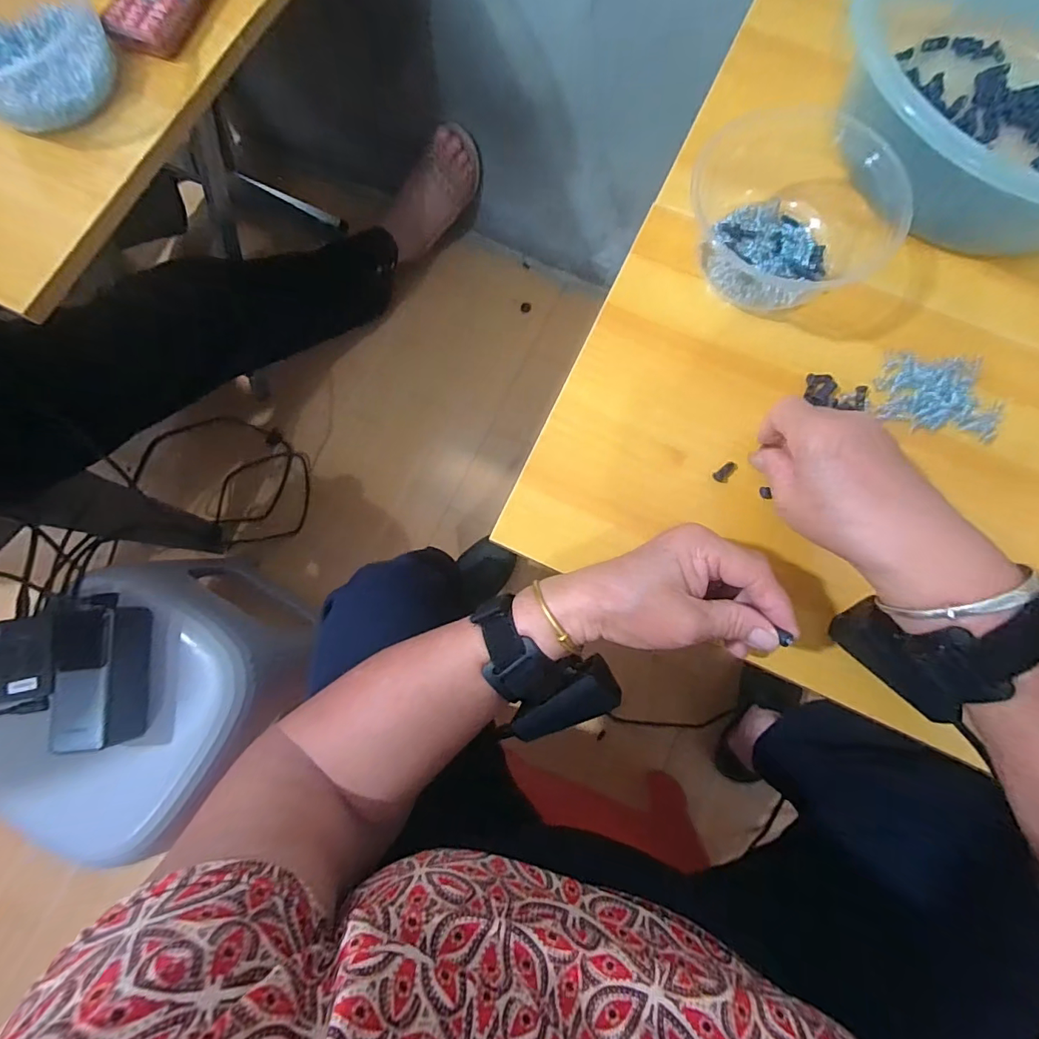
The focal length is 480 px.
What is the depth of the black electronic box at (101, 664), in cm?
45.7
